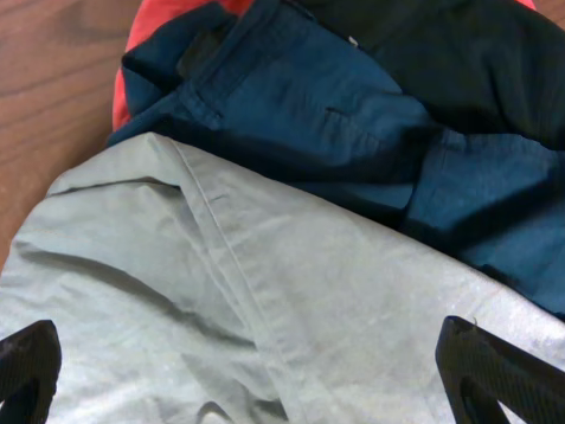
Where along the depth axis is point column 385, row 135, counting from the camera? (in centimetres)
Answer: It's about 31.0 centimetres away.
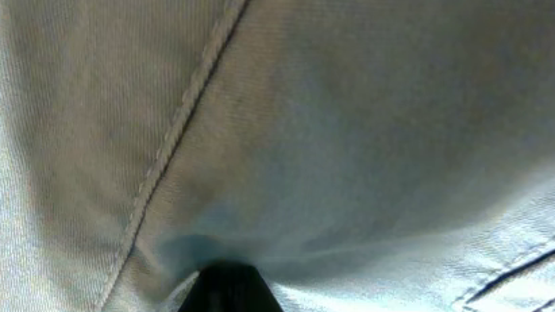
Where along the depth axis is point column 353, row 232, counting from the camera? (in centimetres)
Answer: It's about 9.2 centimetres away.
